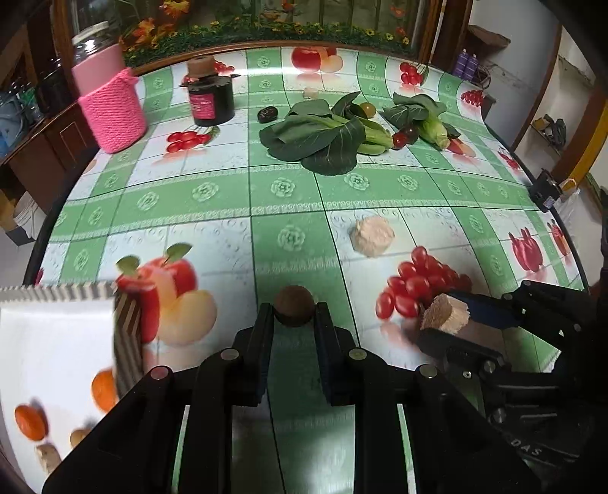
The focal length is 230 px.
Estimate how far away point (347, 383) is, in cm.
6.9
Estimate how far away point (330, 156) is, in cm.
20.7
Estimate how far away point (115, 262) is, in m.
0.149
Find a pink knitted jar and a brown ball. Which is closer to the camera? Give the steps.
Pink knitted jar: pixel (113, 110), depth ≈ 18.1 cm
Brown ball: pixel (294, 306), depth ≈ 11.3 cm
Comparison: 11.3 < 18.1
Closer: brown ball
